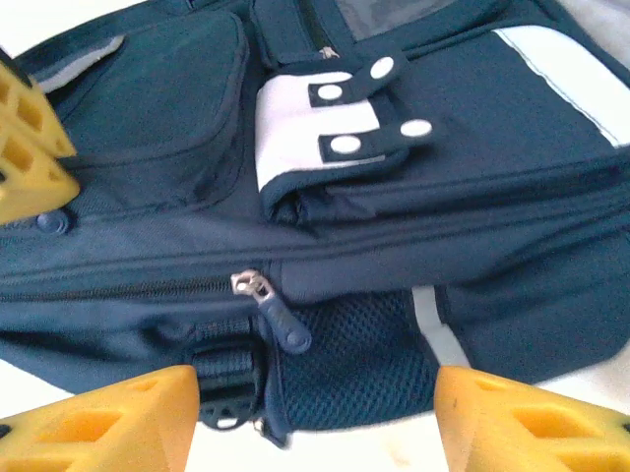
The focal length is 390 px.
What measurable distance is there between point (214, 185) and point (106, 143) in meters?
0.07

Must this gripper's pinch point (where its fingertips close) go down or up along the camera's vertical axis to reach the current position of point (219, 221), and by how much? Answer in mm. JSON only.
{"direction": "up", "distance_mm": 43}

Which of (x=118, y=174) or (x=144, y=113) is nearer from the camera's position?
(x=118, y=174)

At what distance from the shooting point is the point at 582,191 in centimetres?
17.1

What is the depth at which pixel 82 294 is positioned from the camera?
0.17 metres

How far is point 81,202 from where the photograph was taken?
0.15 m

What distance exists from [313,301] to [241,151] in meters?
0.08

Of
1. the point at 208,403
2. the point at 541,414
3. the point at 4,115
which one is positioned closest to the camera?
the point at 541,414

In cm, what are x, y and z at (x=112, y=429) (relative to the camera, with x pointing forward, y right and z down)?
(6.4, -3.4, 3.2)

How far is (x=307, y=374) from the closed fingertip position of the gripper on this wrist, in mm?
73

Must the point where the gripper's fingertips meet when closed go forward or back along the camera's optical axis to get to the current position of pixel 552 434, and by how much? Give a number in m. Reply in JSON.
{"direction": "back", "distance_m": 0.021}

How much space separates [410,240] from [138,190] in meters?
0.11

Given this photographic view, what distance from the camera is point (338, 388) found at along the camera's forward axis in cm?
15.8

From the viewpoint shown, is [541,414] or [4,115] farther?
[4,115]

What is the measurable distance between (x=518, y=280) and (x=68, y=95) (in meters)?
0.26

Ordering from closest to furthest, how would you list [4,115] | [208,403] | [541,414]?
1. [541,414]
2. [4,115]
3. [208,403]

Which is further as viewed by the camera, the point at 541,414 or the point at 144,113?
the point at 144,113

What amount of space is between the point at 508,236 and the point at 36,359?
0.714 feet

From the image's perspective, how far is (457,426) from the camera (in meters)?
0.08

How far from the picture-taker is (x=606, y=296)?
17.2 centimetres

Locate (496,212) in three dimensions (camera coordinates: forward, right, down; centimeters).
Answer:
(16.7, 7.9, -1.2)

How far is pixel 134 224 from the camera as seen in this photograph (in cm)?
15.6

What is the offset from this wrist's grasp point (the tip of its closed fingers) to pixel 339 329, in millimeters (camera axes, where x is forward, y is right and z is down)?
(74, 10, 4)

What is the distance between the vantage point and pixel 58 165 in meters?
0.14

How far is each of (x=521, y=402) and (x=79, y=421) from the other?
82 mm

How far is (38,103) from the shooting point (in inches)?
5.46

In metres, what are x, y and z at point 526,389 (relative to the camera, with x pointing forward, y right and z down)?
(0.077, 0.042, 0.030)
